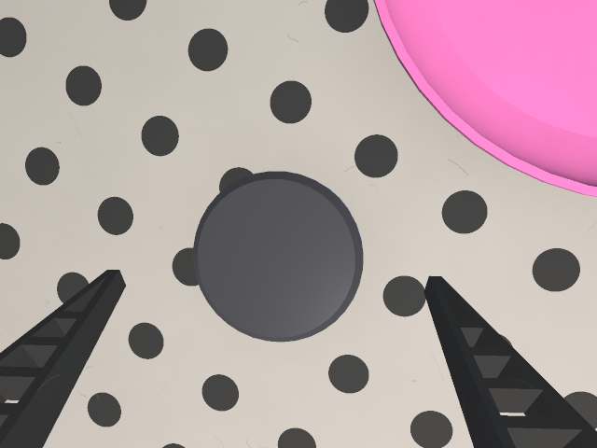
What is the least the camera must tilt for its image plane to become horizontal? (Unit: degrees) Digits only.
8
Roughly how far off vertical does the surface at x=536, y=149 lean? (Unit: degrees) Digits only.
69
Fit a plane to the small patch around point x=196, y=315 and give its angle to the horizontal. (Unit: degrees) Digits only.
0
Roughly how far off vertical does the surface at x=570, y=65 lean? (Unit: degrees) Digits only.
90
